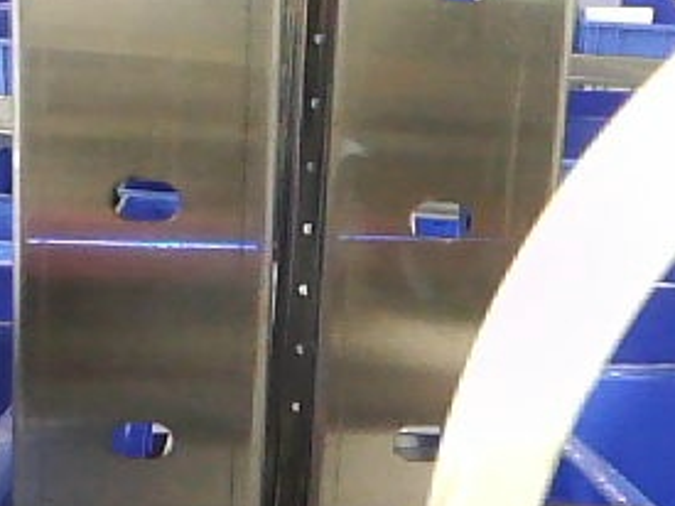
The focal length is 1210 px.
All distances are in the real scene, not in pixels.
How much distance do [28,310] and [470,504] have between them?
14.2cm

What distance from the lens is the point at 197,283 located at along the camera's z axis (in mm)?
242

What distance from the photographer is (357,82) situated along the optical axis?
23.6 centimetres

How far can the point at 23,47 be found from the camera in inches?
8.00

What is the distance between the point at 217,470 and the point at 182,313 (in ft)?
0.124

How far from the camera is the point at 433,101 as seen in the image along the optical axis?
24.3cm

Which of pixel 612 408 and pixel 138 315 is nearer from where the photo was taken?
pixel 138 315

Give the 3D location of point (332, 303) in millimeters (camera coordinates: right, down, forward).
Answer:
(-1, 10, 251)

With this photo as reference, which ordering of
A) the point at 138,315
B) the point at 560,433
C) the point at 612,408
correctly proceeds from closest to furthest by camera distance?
the point at 560,433 → the point at 138,315 → the point at 612,408

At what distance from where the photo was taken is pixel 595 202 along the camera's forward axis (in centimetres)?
9.9

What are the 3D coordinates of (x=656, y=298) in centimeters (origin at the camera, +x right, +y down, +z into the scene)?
(29.9, 4.3, 111.2)

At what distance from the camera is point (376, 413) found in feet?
0.864

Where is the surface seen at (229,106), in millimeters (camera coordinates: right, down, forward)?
(-20, -27, 227)

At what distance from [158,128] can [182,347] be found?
46mm

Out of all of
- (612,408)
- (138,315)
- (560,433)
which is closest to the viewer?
(560,433)

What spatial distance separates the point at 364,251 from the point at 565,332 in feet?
0.492

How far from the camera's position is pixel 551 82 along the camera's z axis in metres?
0.231

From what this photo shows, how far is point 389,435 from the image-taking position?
268mm

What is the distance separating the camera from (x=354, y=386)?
0.258 meters

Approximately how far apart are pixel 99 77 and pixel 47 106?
0.013 m
